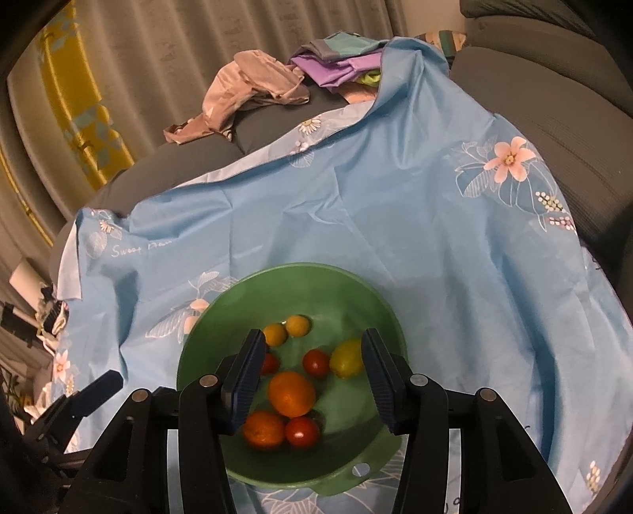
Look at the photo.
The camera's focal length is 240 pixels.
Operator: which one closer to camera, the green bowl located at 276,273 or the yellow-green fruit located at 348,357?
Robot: yellow-green fruit
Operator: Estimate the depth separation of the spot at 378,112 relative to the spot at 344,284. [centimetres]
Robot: 18.3
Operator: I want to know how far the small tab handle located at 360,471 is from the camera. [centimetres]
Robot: 11.3
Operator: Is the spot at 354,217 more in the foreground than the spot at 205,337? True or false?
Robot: false
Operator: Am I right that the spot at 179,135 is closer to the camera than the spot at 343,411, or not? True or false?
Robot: false
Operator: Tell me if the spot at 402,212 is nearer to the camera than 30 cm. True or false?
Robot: false
